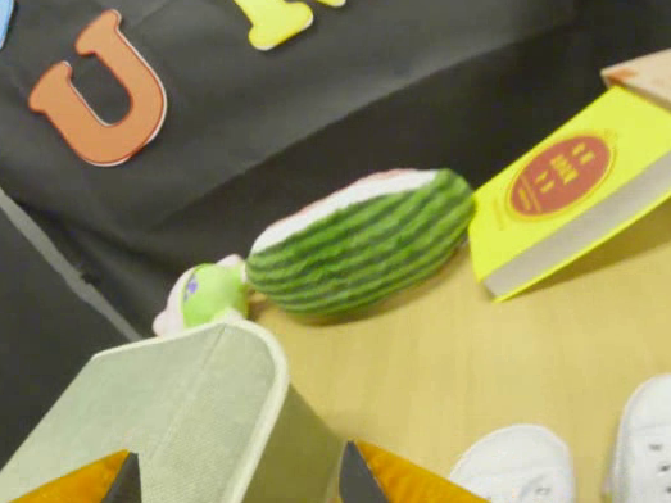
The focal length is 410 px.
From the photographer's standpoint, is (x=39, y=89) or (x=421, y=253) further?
(x=39, y=89)

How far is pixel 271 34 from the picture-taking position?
0.56 metres

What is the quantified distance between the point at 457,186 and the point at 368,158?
0.759 ft

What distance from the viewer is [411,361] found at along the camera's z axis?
0.39m

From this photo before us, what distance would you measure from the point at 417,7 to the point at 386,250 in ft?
1.45

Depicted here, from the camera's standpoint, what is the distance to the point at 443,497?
0.319 ft

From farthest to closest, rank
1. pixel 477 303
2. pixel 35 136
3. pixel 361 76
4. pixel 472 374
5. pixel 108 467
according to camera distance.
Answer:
pixel 35 136, pixel 361 76, pixel 477 303, pixel 472 374, pixel 108 467

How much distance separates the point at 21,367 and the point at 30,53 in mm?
832

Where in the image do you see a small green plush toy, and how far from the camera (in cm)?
(205,295), 54.8 cm

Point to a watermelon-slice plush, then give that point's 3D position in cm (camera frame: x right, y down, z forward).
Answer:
[359, 241], at (2.6, -1.2, 43.8)

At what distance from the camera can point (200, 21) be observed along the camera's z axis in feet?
1.83

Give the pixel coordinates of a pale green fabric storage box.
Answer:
(185, 461)

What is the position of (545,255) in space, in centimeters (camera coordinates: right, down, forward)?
(20.6, 0.0, 36.2)

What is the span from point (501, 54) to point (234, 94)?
44.3 cm

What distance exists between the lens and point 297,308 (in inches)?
19.91

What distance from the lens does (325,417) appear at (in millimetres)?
364

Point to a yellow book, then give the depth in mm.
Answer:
[577,186], 349 mm

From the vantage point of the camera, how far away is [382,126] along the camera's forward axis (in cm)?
62.7

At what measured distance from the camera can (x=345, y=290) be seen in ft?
1.53

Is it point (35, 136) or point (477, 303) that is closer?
point (477, 303)

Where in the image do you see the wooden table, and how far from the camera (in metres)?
[558,347], 0.313 metres

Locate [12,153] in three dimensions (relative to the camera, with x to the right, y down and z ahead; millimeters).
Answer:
(-708, -285, 702)
